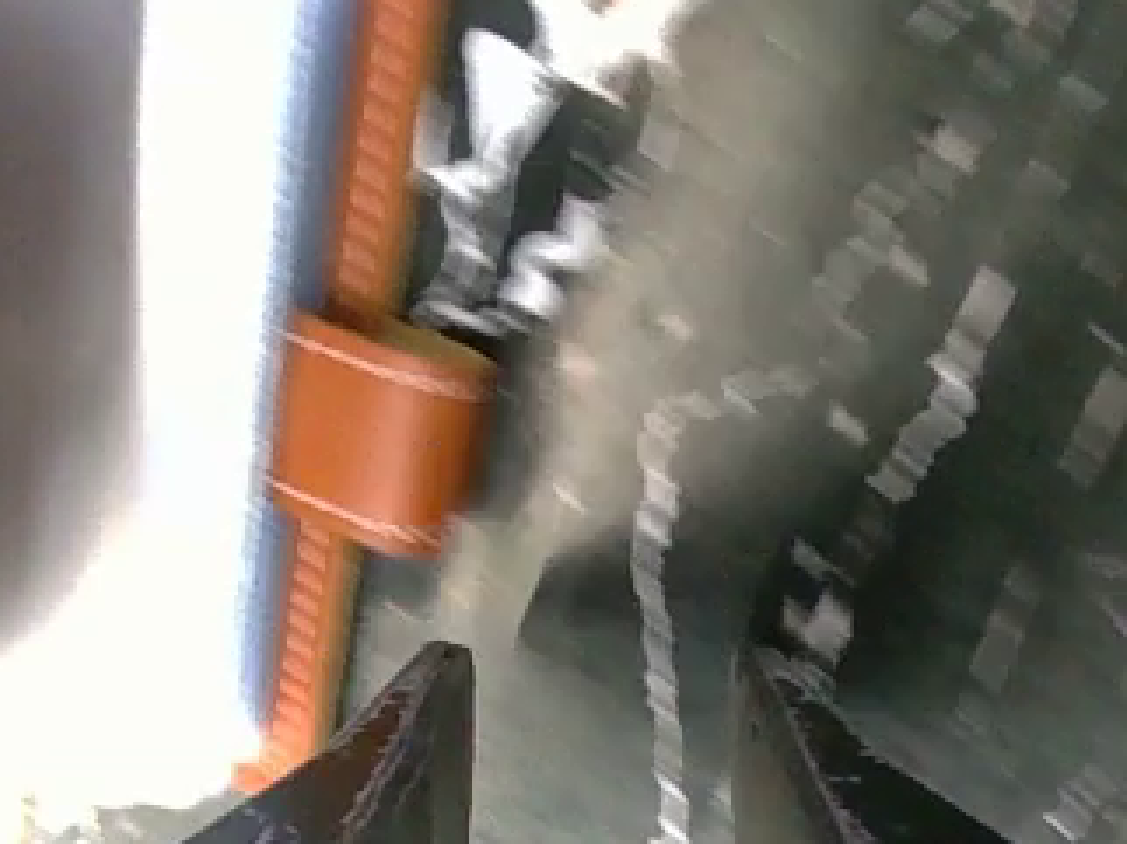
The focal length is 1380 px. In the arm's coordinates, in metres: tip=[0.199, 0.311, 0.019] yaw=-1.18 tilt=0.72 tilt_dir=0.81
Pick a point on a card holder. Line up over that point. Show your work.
Card holder: at (379, 400)
Where the gripper would land: (633, 665)
Offset right in the image ≈ -0.021 m
Offset up in the image ≈ 0.033 m
Image right, in the arm's axes = (cos(yaw), sin(yaw)) = (cos(-1.18), sin(-1.18)) = (0.381, -0.925)
Image up, in the arm's axes = (-sin(yaw), cos(yaw)) = (0.925, 0.381)
Move = offset right · image right + offset up · image up = -0.021 · (0.381, -0.925) + 0.033 · (0.925, 0.381) = (0.023, 0.032) m
Goal = tip + move = (0.199, 0.311) + (0.023, 0.032) = (0.222, 0.343) m
Length of the move = √(0.023² + 0.032²) = 0.039 m
Lined up before the move (within 0.02 m)? 0.039 ≥ 0.02, so no
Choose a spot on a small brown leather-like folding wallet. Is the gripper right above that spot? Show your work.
Small brown leather-like folding wallet: at (106, 400)
Where the gripper would land: (633, 665)
Offset right in the image ≈ -0.046 m
Offset up in the image ≈ 0.033 m
Image right, in the arm's axes = (cos(yaw), sin(yaw)) = (cos(-1.18), sin(-1.18)) = (0.381, -0.925)
Image up, in the arm's axes = (-sin(yaw), cos(yaw)) = (0.925, 0.381)
Move = offset right · image right + offset up · image up = -0.046 · (0.381, -0.925) + 0.033 · (0.925, 0.381) = (0.013, 0.055) m
Goal = tip + move = (0.199, 0.311) + (0.013, 0.055) = (0.212, 0.366) m
Length of the move = √(0.013² + 0.055²) = 0.057 m
Lined up (within 0.02 m)? 0.057 ≥ 0.02, so no
